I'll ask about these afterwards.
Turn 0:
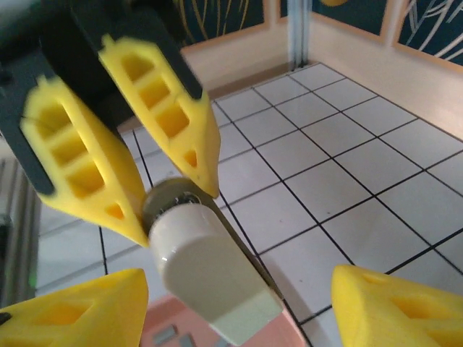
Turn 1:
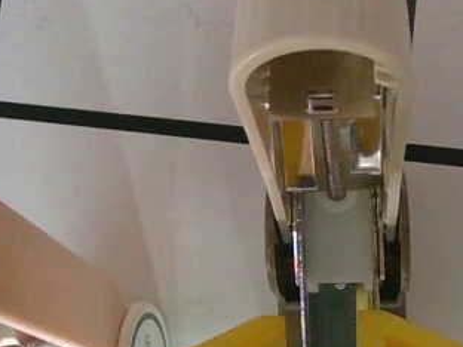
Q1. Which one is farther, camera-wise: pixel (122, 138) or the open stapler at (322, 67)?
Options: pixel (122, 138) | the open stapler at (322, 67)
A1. pixel (122, 138)

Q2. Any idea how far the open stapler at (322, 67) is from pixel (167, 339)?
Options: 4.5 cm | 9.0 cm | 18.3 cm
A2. 9.0 cm

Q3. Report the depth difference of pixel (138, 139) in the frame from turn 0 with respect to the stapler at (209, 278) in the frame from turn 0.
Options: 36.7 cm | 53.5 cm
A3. 53.5 cm

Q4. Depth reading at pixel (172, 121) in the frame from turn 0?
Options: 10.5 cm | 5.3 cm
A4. 10.5 cm

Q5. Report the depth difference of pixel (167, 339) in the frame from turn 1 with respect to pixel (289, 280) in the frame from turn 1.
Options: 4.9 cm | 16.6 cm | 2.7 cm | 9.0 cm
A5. 2.7 cm

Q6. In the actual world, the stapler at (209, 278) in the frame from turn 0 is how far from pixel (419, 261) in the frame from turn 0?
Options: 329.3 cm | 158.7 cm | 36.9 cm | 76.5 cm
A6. 36.9 cm

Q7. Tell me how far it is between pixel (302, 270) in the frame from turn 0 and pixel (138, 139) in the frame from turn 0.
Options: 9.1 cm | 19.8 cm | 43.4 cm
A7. 43.4 cm

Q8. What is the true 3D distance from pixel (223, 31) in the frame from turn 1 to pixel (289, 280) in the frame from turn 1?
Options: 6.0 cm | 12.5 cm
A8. 6.0 cm

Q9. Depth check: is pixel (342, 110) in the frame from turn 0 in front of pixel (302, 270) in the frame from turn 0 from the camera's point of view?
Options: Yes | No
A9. No

